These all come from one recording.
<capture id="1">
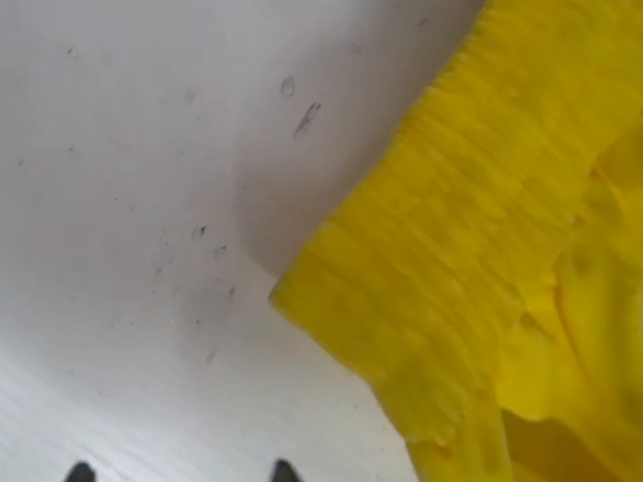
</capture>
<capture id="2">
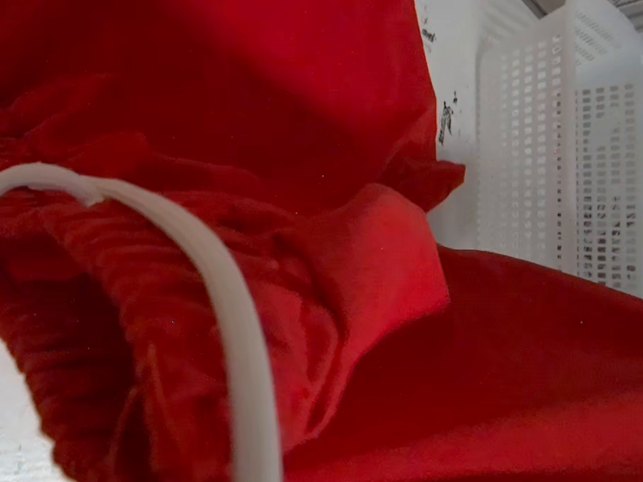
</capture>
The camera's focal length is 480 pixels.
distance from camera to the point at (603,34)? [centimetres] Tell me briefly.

Its depth is about 67.5 cm.

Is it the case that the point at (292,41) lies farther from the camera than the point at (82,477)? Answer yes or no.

yes

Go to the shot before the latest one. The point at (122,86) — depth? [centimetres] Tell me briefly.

Roughly 12.8 cm.

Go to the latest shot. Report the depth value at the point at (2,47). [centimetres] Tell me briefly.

Approximately 20.3 cm.

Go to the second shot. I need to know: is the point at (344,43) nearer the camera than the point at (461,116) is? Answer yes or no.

yes

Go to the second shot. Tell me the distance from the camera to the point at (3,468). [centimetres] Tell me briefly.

Roughly 23.2 cm from the viewpoint.

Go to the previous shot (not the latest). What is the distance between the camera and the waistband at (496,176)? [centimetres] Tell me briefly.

It's 12.5 cm away.

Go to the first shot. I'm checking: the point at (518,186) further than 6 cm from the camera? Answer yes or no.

yes

